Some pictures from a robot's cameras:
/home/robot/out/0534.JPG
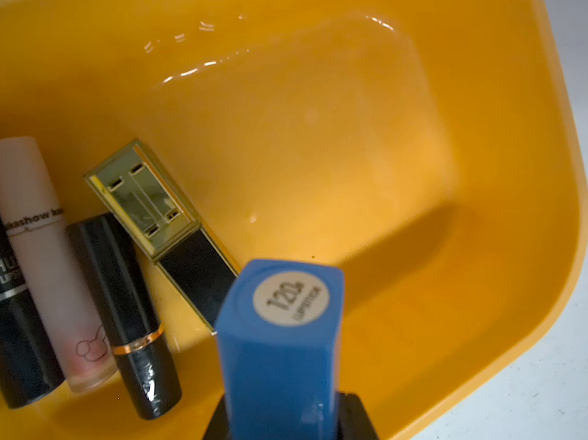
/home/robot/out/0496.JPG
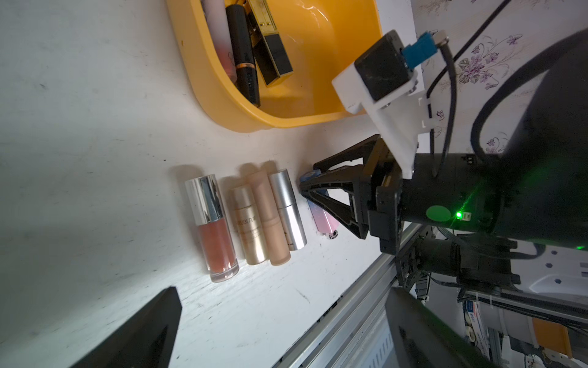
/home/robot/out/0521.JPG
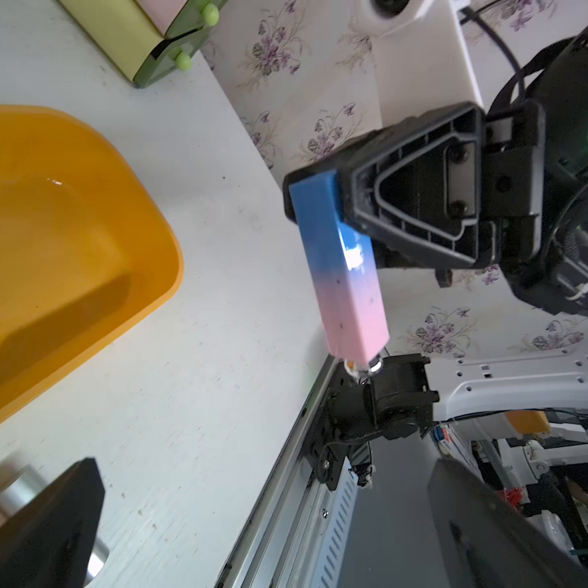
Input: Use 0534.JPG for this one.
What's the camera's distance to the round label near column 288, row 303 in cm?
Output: 6.0 cm
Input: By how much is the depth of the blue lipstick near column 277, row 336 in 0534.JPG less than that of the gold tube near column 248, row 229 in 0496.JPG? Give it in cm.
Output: 12.0 cm
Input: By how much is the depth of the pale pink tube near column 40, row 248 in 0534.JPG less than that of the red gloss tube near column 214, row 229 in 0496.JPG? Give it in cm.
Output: 2.4 cm
